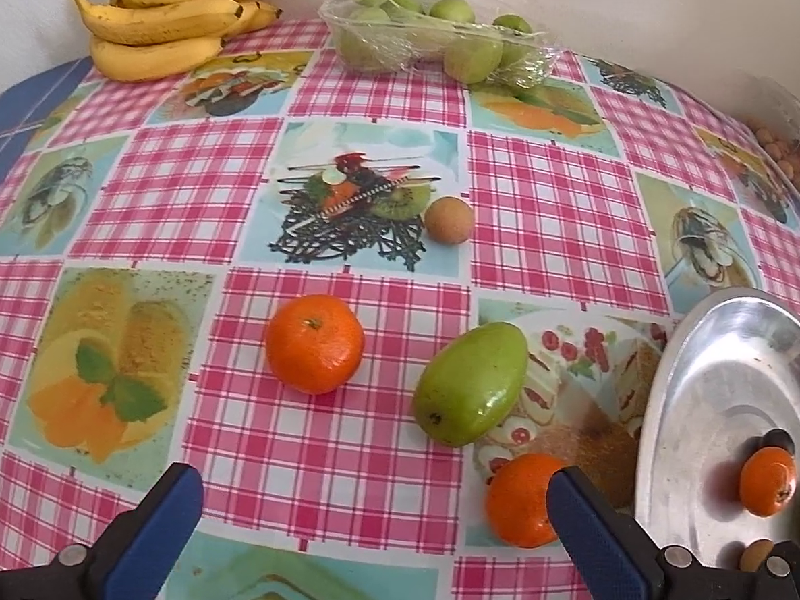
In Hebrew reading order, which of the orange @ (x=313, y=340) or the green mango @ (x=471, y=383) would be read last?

the orange

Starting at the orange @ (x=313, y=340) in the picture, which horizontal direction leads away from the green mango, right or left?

left

